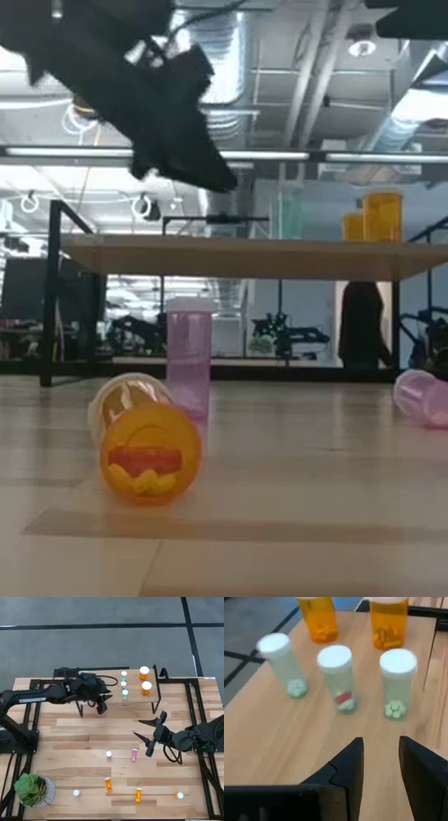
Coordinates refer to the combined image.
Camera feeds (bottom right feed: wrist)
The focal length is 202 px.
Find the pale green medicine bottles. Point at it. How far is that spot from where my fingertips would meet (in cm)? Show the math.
Where the fingertips would meet: at (380, 746), depth: about 11.0 cm
Pale green medicine bottles: at (342, 678), depth: about 16.0 cm
Forward = object depth - fingertip depth = 16.0 - 11.0 = 5.0 cm
Right of the fingertips: about -2.6 cm
Down from the fingertips: about -4.4 cm
Total distance = sqrt(forward^2 + right^2 + down^2) = sqrt(5.0^2 + (-2.6)^2 + (-4.4)^2) = 7.1 cm
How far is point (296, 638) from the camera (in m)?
0.277
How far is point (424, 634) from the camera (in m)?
0.258
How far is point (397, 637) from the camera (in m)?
0.238
